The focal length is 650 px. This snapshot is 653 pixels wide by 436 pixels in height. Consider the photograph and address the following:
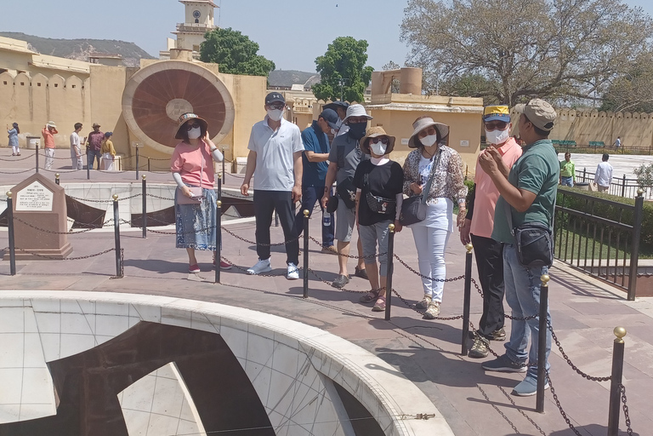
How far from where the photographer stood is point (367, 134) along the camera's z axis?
582cm

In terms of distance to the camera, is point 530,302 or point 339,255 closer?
point 530,302

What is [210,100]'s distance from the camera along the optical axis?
64.1 ft

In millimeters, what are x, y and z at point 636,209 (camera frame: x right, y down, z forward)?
(2870, -83, 6004)

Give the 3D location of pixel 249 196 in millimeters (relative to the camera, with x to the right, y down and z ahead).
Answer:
(-1702, -480, 14344)

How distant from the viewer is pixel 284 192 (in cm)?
682

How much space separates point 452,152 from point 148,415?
146 inches

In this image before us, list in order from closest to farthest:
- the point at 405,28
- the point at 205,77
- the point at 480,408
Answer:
1. the point at 480,408
2. the point at 205,77
3. the point at 405,28

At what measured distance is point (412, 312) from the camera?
19.0 ft

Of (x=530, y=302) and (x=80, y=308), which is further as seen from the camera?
(x=80, y=308)

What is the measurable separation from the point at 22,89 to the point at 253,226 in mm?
20826

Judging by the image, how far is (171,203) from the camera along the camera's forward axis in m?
15.9

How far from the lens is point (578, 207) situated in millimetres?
10320

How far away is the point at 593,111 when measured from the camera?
142 ft

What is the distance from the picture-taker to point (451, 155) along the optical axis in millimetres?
5574

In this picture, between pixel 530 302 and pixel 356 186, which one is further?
pixel 356 186

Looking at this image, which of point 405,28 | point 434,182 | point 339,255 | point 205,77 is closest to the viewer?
point 434,182

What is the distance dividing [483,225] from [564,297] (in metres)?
1.97

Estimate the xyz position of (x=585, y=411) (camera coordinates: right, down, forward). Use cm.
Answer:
(153, 114, 382)

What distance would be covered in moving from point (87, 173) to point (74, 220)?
2957mm

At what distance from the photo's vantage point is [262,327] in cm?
517

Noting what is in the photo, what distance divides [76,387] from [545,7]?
27513 millimetres

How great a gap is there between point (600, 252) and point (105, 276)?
5431mm
